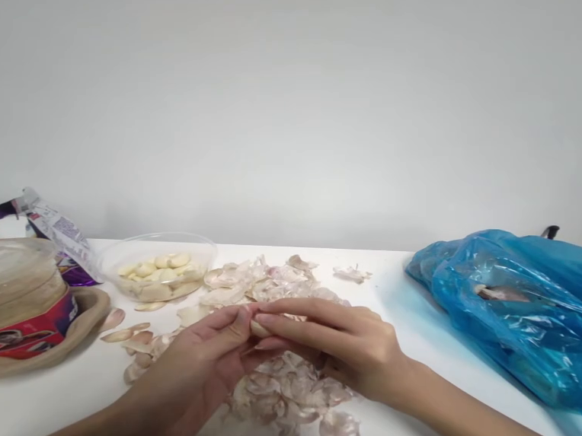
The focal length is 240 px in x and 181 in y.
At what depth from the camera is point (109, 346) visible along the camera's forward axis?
0.23m

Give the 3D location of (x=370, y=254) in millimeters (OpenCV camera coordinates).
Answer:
(164, 101, 487)

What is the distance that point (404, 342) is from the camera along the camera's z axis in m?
0.28

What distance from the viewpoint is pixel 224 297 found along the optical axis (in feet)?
0.97

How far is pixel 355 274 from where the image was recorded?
398 mm

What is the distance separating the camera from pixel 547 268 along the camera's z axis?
0.29 metres

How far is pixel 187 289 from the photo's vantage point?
30.5cm

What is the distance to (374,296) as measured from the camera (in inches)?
13.87

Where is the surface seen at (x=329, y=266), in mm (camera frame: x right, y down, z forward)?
(68, 116, 419)

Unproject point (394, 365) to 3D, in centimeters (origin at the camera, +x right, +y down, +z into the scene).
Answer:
(6.3, 12.1, 13.9)

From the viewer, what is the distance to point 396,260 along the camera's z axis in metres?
0.47

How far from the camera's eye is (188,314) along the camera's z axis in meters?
0.28
